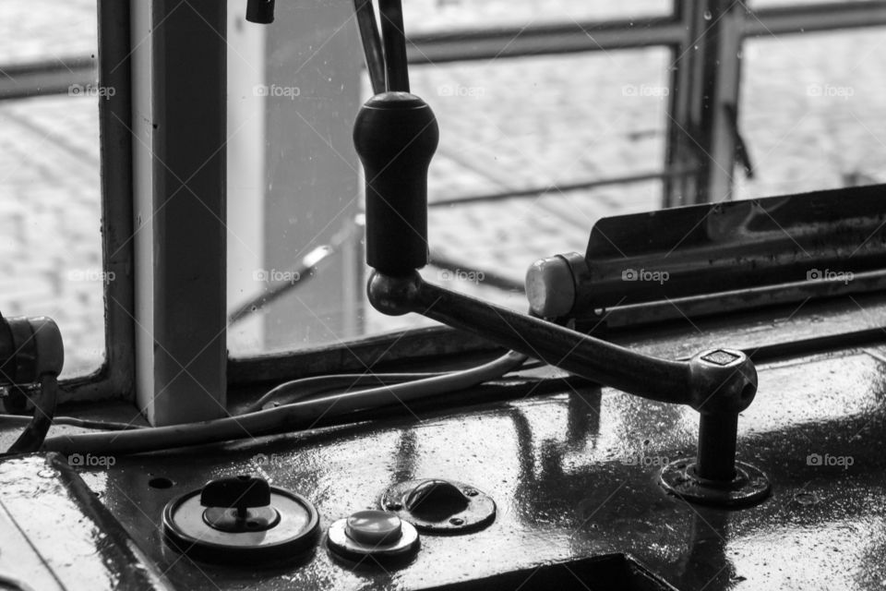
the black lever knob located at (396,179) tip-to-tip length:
11.4 centimeters
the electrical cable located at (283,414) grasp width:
2.0 centimeters
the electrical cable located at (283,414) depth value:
132.1 centimeters
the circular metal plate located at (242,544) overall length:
9.8 centimeters
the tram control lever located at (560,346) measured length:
35.1 centimeters
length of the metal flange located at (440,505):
7.7 centimeters
